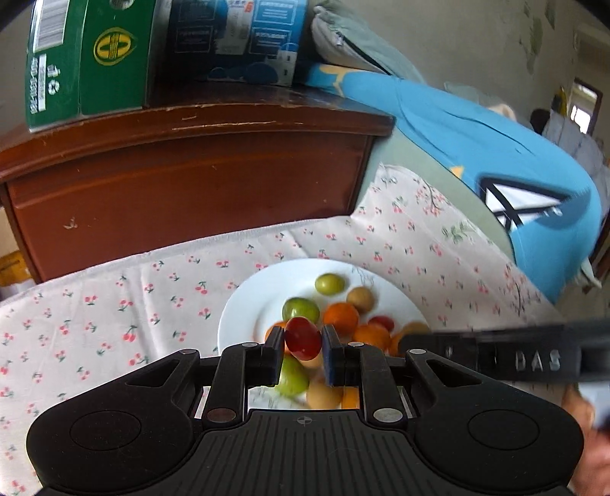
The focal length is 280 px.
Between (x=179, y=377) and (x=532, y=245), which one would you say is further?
(x=532, y=245)

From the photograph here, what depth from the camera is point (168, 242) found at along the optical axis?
0.29m

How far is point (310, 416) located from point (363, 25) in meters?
0.52

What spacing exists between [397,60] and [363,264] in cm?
35.4

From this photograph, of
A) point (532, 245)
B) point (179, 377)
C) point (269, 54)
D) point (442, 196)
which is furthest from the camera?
point (269, 54)

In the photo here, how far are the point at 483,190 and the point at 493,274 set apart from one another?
97 mm

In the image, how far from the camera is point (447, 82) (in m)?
0.80

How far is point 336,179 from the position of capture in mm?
379

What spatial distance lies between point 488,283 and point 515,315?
0.05 metres

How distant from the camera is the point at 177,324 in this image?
0.24 metres

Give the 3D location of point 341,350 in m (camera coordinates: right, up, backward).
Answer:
(0.014, -0.034, -0.107)

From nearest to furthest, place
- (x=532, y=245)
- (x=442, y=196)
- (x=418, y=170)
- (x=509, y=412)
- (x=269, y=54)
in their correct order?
(x=509, y=412) < (x=532, y=245) < (x=442, y=196) < (x=418, y=170) < (x=269, y=54)

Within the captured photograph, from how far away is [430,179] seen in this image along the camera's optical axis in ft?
1.08

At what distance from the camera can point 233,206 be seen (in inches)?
12.42

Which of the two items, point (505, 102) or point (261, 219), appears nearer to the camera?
point (261, 219)

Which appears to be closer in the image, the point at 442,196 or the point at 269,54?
the point at 442,196

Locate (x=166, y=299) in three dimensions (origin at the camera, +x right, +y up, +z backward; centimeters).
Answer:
(-13.7, -3.5, -25.4)

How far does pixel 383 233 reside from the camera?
40.2 cm

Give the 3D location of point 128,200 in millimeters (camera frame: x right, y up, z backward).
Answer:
(-171, 60, -232)

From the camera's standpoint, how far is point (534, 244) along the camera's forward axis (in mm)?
232

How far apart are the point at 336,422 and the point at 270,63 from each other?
508mm

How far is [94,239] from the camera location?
0.23 metres

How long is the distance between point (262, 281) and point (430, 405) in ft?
0.77
